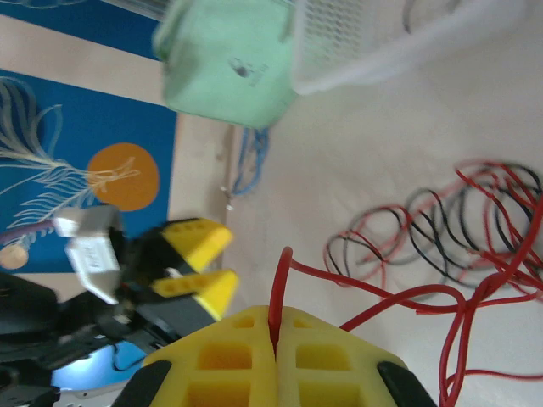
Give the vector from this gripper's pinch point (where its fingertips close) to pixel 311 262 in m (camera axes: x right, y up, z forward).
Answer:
(0.065, -0.060, 0.437)

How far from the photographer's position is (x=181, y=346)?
0.069 m

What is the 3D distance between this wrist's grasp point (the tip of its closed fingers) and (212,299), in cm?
17.4

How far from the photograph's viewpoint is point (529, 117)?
28.9cm

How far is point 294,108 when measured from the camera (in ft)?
2.014

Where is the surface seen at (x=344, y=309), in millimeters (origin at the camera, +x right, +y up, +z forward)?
(103, -146, 459)

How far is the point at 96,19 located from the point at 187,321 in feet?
2.548

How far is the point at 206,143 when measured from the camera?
88.6 cm

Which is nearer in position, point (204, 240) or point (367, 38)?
point (204, 240)

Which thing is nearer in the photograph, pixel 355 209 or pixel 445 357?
pixel 445 357

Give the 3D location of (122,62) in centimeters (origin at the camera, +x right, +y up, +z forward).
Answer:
(-34.5, 33.1, 77.6)

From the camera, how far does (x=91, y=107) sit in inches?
29.32

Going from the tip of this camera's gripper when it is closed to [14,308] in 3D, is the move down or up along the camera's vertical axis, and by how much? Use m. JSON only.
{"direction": "down", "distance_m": 0.045}

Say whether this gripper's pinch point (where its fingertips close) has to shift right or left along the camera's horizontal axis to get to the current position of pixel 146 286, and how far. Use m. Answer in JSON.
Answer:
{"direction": "left", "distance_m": 0.104}

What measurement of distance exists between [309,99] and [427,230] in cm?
31.6

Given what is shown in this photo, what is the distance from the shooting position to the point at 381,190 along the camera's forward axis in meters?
0.423

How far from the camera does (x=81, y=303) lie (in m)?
0.295

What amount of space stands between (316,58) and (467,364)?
1.263 ft

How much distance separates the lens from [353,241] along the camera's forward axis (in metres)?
0.457

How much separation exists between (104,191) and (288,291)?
0.484 metres

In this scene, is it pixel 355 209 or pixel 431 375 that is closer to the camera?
pixel 431 375

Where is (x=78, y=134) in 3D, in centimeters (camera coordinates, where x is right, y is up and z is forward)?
(-42.4, 15.3, 73.3)

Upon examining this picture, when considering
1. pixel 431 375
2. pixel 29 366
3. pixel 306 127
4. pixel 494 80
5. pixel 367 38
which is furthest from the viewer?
pixel 306 127

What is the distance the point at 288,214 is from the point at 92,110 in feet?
1.673

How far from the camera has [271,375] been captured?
0.060 metres

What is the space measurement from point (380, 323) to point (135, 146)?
0.662 m

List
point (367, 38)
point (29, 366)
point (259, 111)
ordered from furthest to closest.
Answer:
point (259, 111) → point (367, 38) → point (29, 366)
